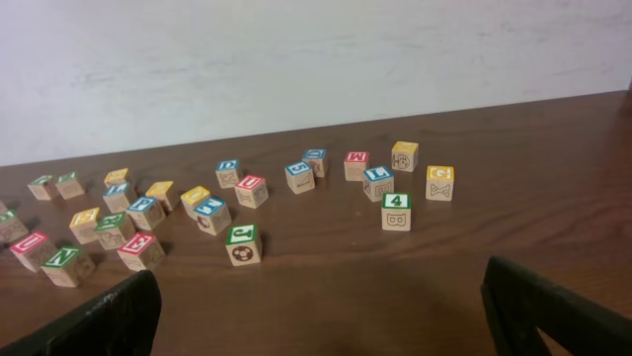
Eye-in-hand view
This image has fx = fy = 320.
Counting only the direction the gripper points, the cube near 34,250 is ahead of the jaw tips by 22.0 centimeters.
The lateral shift required before the jaws line up with the block near 244,248 is 7.1 centimeters to the left.
The fingertips would draw even with the block near 244,248 after a forward move of 19.4 centimeters.
The lateral move that lines the hand up with the cube near 34,250 is 31.9 centimeters to the left.
